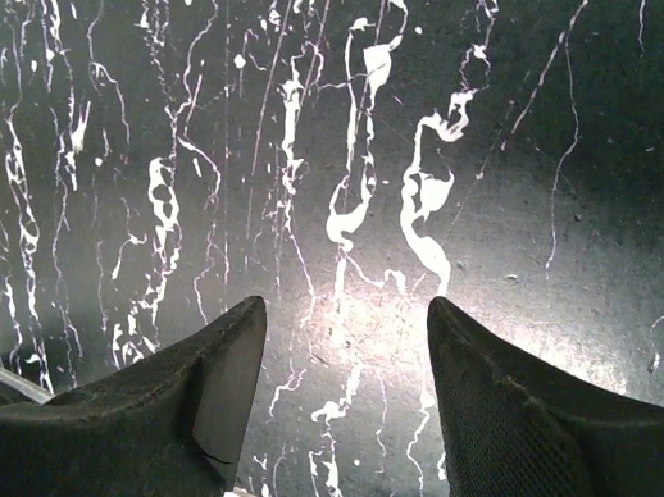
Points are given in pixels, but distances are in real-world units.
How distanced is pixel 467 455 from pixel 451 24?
0.552ft

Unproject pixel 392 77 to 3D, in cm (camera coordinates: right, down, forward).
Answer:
(2.7, -7.5, 21.8)

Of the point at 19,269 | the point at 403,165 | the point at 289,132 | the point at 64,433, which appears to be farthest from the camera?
the point at 19,269

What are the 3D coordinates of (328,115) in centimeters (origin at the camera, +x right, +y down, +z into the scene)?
(-0.1, -6.3, 23.8)

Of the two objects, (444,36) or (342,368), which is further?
(342,368)

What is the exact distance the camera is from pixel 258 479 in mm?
311

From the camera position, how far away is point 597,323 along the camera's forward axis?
19.1 centimetres

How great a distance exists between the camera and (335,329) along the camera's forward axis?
0.259 metres

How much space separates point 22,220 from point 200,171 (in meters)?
0.203

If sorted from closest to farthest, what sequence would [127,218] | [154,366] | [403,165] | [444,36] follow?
[154,366]
[444,36]
[403,165]
[127,218]

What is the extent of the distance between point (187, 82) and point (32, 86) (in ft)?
0.511

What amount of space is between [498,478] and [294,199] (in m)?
0.195

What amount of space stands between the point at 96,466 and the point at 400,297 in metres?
0.190

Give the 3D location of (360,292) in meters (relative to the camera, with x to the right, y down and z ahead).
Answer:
(0.014, 0.021, 0.246)

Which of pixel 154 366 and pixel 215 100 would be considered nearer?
pixel 154 366

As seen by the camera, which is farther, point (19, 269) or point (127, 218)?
point (19, 269)

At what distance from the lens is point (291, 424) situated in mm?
287

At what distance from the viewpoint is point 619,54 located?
171mm

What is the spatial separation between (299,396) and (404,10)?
0.662 feet

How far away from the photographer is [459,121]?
0.205 m

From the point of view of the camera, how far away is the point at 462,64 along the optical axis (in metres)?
0.201

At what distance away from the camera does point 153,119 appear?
0.302m

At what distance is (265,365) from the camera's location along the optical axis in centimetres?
28.9
